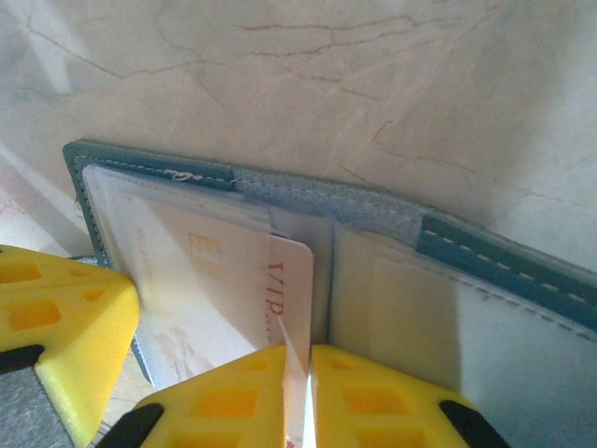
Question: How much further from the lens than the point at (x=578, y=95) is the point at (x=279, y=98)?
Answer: 2.0cm

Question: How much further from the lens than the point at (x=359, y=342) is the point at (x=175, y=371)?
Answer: 4.0cm

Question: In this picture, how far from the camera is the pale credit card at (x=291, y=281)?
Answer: 8.0cm

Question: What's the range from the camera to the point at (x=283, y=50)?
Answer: 6.6cm

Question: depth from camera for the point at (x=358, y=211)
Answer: 7.1cm

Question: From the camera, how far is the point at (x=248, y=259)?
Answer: 8.3cm

